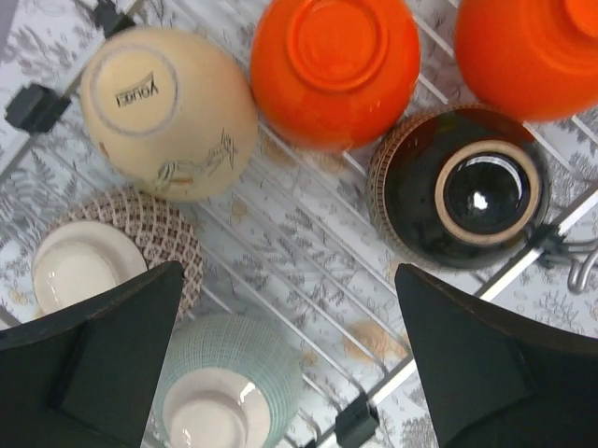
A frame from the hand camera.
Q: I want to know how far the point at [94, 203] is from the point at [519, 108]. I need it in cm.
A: 27.2
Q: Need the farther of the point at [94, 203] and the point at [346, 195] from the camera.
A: point at [346, 195]
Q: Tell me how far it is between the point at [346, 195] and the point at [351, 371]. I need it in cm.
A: 15.3
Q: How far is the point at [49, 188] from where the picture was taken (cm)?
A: 31.5
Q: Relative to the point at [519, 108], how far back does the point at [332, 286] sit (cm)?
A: 8.7
